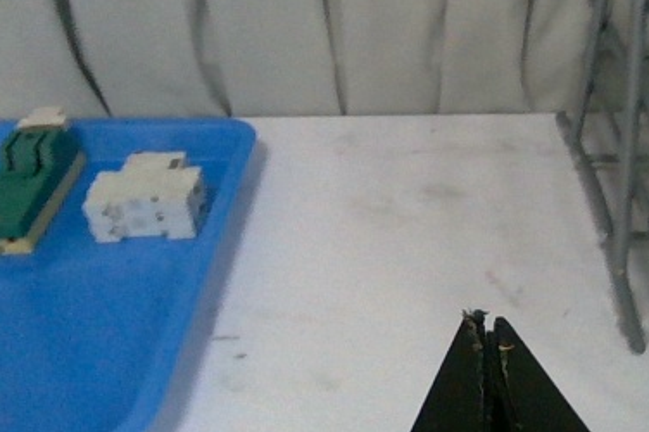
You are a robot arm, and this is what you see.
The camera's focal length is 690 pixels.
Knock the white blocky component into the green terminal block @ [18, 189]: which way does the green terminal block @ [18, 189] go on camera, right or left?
Left.
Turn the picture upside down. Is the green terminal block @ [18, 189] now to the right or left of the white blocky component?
Right.
